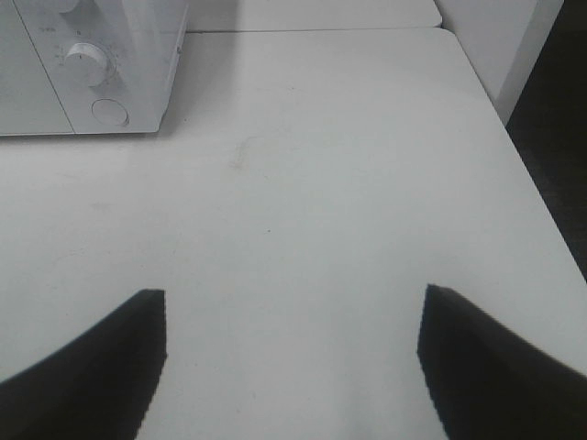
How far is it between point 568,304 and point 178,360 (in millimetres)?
328

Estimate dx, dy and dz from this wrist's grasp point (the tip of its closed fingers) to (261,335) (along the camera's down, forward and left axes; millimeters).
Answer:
(77, 254, 26)

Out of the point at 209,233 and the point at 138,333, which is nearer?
the point at 138,333

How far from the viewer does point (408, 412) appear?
336 millimetres

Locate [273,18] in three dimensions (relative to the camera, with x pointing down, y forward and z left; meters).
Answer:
(-0.283, 0.709, 0.030)

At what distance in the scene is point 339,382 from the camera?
0.350 m

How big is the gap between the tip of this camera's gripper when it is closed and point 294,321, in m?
0.271

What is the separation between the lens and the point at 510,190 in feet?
1.581

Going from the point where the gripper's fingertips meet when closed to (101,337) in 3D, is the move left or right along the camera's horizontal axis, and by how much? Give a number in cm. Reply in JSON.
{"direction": "left", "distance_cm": 3.7}

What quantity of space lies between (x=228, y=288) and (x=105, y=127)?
239 millimetres

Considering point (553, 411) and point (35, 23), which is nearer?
point (553, 411)

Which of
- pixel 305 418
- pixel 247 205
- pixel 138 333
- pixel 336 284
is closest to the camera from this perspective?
pixel 138 333

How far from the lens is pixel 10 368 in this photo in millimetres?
358

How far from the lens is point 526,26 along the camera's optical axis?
511 millimetres

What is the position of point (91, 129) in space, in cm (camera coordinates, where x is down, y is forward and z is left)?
(-8.0, 50.7, 22.2)

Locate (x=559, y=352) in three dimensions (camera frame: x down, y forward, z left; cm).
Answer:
(11.9, 36.6, -21.1)

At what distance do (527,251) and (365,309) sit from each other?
0.169 meters

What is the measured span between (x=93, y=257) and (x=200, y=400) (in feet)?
0.564

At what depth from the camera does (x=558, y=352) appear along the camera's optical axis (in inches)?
14.39

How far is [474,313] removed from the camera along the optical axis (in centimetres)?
10.1

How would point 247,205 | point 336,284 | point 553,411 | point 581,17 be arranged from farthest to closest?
point 581,17 > point 247,205 > point 336,284 > point 553,411

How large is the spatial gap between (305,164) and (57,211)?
25.8 centimetres

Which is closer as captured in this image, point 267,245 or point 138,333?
point 138,333

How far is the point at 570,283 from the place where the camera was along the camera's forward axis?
408 millimetres

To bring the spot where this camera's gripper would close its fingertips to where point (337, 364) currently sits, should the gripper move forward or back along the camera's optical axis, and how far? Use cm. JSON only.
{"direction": "forward", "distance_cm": 23.8}

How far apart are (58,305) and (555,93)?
1834 mm

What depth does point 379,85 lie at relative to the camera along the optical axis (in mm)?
601
